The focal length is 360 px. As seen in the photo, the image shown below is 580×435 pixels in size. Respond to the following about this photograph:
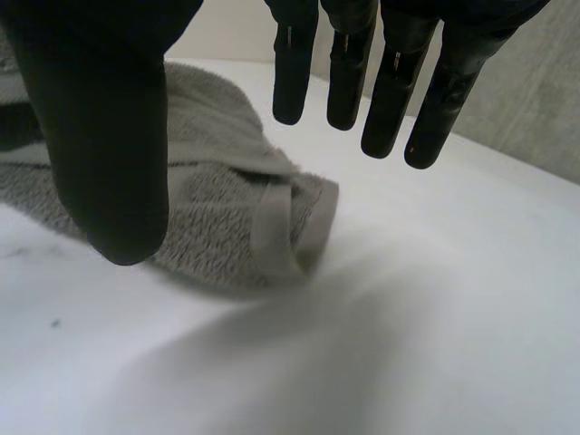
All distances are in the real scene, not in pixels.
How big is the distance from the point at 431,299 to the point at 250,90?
0.48m

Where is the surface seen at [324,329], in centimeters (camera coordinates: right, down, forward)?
(2.0, 6.0, 18.6)

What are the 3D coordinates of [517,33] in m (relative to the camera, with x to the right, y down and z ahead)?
(0.369, -0.289, 0.566)

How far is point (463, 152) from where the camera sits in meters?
0.56

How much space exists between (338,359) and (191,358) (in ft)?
0.23

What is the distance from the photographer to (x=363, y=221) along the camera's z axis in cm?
29.2

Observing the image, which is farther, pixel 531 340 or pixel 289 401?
pixel 531 340

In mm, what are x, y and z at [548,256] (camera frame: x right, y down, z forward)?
(234, 38, 315)

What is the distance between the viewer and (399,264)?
0.826ft

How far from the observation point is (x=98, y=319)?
16.2 cm

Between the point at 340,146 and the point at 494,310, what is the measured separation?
0.877 feet

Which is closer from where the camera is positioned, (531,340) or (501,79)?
(531,340)

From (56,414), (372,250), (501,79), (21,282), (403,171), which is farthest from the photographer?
(501,79)

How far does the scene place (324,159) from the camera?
0.39 metres

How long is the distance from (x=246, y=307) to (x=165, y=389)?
0.06 metres

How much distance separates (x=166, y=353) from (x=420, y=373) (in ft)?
0.40

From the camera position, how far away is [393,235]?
28.5 centimetres

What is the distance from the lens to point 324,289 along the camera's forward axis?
21.2 centimetres

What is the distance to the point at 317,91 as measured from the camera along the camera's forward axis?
2.342 feet

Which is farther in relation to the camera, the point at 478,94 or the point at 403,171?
the point at 478,94

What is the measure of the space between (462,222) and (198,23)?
0.66 m

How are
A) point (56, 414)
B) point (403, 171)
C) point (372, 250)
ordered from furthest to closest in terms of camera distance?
1. point (403, 171)
2. point (372, 250)
3. point (56, 414)

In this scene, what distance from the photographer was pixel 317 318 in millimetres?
191
